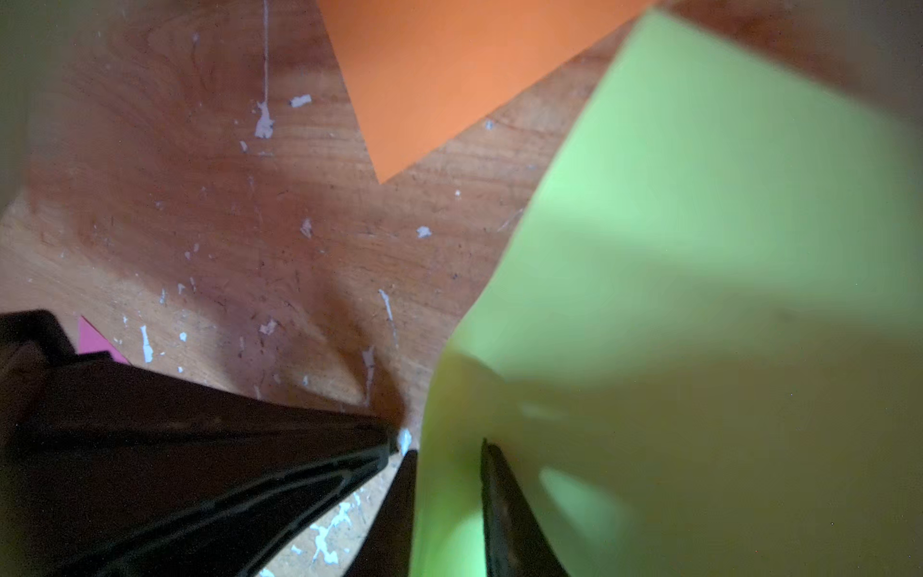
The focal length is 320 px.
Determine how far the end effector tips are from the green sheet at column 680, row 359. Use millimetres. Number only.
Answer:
66
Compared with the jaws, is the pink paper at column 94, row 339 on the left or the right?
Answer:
left
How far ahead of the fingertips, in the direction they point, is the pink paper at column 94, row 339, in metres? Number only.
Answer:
0.106
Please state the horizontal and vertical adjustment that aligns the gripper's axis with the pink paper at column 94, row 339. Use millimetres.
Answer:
left: 232 and down: 36
